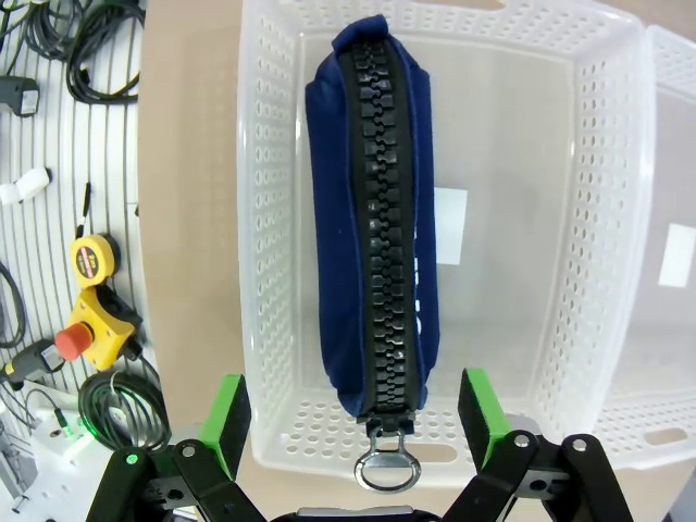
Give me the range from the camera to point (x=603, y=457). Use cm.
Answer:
8.9 cm
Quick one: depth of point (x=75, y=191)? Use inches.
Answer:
16.5 in
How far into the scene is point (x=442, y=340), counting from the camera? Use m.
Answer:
0.276 m
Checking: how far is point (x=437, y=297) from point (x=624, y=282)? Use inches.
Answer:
4.8 in
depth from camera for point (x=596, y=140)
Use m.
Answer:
0.202 m
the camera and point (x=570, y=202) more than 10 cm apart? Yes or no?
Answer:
yes
